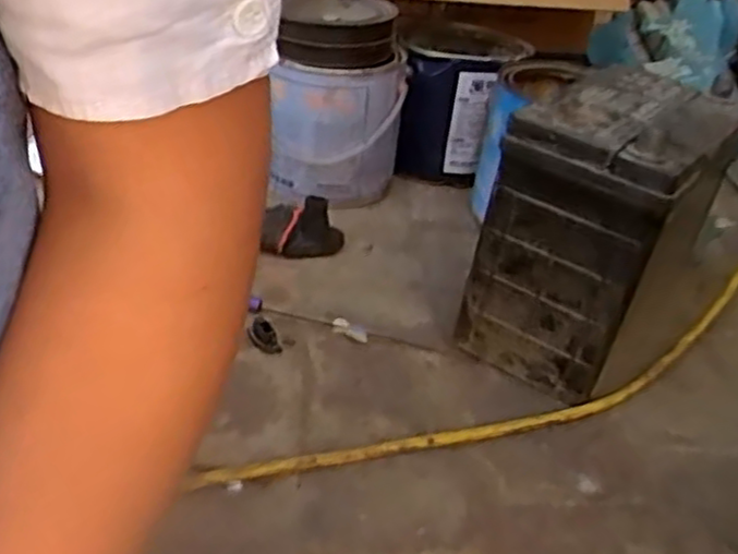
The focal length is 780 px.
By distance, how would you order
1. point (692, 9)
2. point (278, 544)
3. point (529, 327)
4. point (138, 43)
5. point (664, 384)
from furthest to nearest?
point (692, 9)
point (664, 384)
point (529, 327)
point (278, 544)
point (138, 43)

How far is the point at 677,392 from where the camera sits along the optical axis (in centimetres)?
64.9

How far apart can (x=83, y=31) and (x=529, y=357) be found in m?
0.493

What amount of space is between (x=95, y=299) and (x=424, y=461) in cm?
36.0

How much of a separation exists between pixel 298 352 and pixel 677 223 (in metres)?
0.438

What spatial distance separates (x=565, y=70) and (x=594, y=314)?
1.326 ft

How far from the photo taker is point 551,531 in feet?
1.622

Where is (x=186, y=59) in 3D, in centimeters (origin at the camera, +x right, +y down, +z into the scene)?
(-4.4, -5.3, 18.6)

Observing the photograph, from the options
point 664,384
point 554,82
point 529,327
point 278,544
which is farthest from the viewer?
point 554,82

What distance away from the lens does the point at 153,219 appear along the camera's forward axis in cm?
20.2

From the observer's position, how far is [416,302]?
0.715 metres

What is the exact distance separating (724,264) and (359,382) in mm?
479

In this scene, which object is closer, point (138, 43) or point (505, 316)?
point (138, 43)

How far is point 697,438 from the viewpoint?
58.9 centimetres

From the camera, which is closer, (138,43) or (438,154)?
(138,43)

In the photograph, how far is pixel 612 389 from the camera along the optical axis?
24.20 inches

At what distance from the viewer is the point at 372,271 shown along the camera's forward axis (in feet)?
2.521

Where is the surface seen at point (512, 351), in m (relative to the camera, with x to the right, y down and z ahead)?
(0.114, 0.059, 0.620)

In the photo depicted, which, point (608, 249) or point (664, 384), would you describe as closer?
point (608, 249)

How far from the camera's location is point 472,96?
2.902 ft

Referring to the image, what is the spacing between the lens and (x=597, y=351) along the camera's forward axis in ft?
1.871

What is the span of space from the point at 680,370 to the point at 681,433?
0.294ft

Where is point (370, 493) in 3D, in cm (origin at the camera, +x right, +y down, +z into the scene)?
(0.1, 14.2, 50.9)
